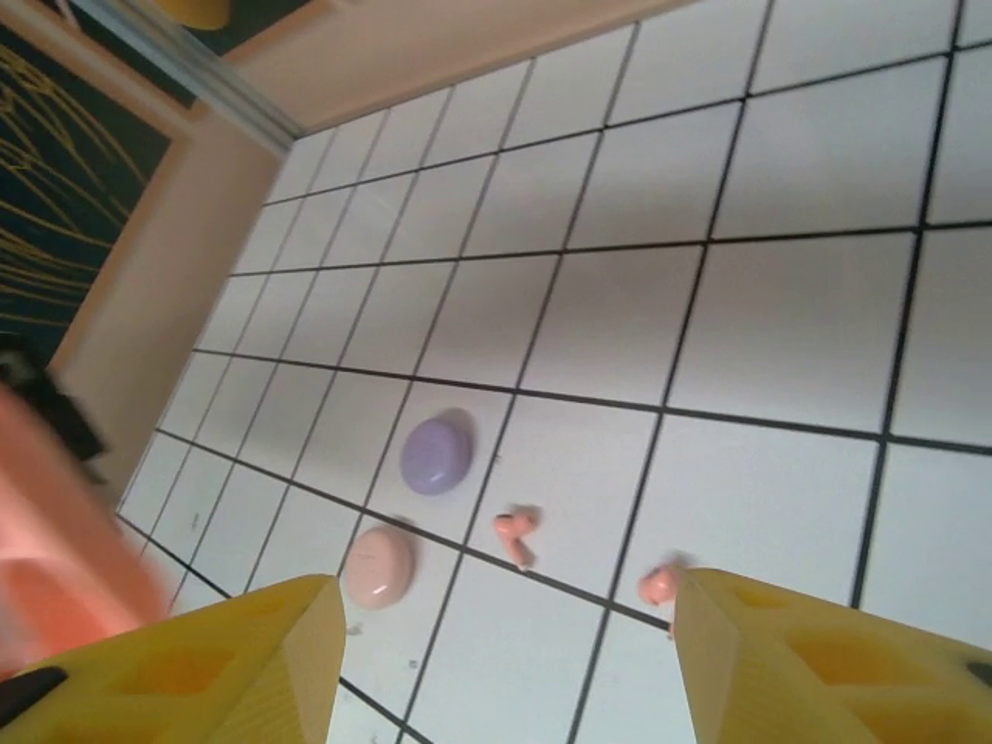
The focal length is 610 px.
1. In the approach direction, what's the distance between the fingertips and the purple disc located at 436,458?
24.6 cm
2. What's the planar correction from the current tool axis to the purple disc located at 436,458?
3.9 cm left / 13.9 cm down
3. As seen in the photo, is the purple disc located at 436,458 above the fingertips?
yes
